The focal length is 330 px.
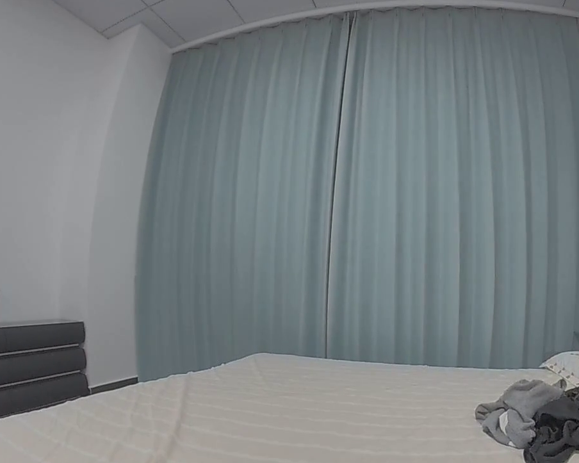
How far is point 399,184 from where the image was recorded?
77.39 inches

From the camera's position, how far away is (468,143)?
1.857 m

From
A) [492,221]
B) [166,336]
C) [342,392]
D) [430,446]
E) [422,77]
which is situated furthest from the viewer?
[166,336]

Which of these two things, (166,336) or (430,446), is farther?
(166,336)

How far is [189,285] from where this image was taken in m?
2.441

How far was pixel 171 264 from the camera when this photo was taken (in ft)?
8.380

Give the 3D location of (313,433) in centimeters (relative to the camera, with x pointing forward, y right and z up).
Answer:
(64.2, 3.3, -43.6)

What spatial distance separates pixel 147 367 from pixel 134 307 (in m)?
0.480

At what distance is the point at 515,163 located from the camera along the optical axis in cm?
171.4

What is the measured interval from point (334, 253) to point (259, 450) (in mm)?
1530

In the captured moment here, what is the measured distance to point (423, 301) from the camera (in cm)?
174.8

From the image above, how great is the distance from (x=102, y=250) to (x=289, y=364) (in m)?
1.768

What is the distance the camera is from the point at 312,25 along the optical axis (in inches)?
100.09

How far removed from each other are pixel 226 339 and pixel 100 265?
110.6cm

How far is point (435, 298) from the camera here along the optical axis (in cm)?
172.7

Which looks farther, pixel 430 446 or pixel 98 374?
pixel 98 374

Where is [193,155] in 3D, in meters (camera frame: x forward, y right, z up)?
(2.682, -0.747, 0.589)

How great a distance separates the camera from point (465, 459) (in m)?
0.454

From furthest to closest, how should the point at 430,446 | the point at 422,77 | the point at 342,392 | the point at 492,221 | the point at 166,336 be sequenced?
the point at 166,336 → the point at 422,77 → the point at 492,221 → the point at 342,392 → the point at 430,446

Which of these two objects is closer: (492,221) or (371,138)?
(492,221)

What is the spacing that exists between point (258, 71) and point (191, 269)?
1.554 metres

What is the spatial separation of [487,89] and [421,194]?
0.867 metres

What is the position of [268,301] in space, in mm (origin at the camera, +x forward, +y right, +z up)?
(2137, -146, -441)
